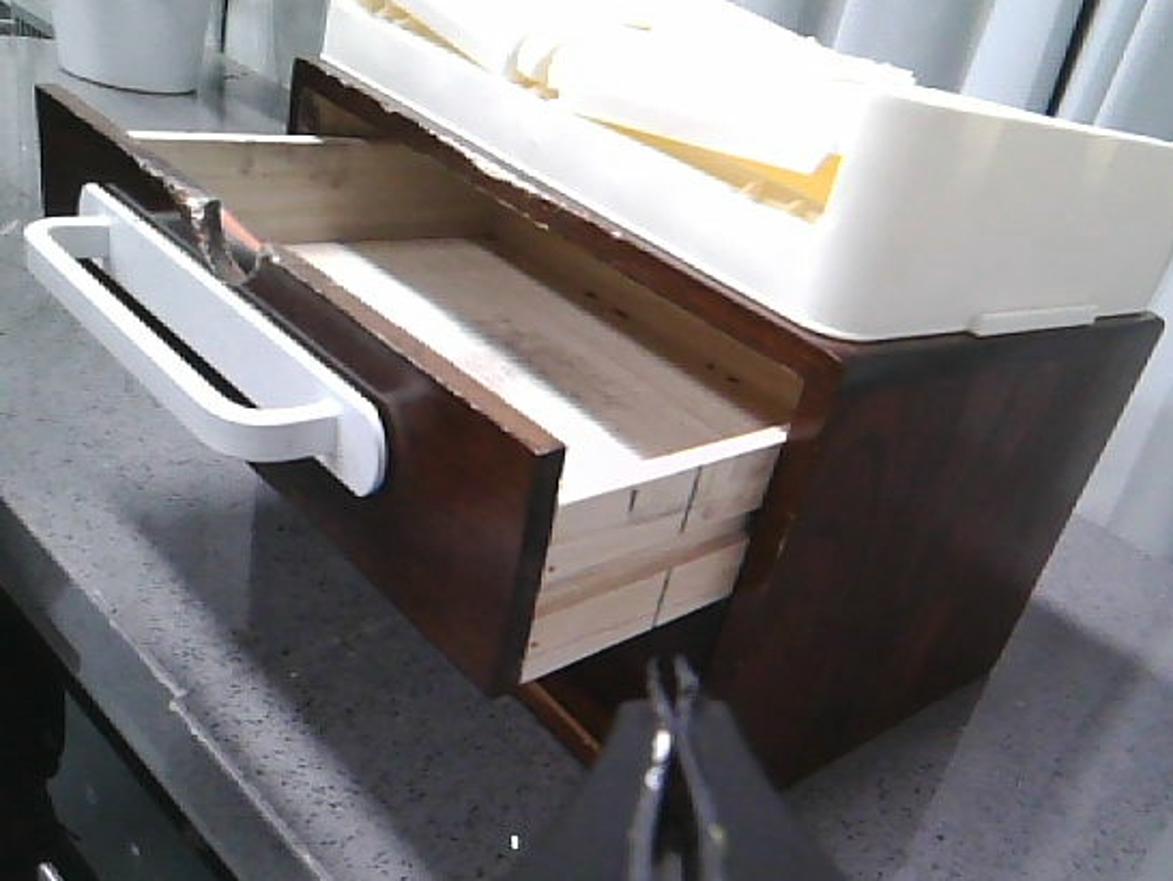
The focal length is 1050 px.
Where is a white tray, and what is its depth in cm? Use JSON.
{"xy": [976, 215], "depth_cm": 34.5}
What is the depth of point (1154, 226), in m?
0.447
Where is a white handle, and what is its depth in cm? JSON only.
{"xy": [316, 415], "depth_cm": 29.9}
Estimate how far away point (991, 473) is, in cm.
43.2
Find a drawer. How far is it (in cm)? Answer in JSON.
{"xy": [531, 445], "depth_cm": 26.2}
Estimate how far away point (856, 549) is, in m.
0.382
